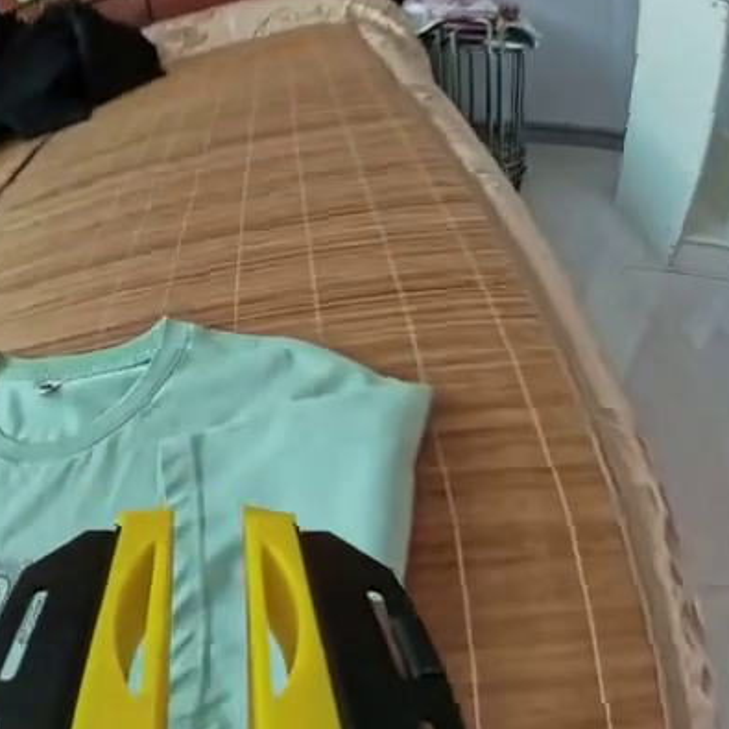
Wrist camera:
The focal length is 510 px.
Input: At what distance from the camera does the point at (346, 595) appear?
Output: 8.8 centimetres
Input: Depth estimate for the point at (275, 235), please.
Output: 50.5 centimetres
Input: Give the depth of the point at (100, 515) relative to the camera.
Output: 28.7 centimetres
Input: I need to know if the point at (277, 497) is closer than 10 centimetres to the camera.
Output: No
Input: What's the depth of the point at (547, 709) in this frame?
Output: 20.4 centimetres
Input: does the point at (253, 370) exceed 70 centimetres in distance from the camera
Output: No
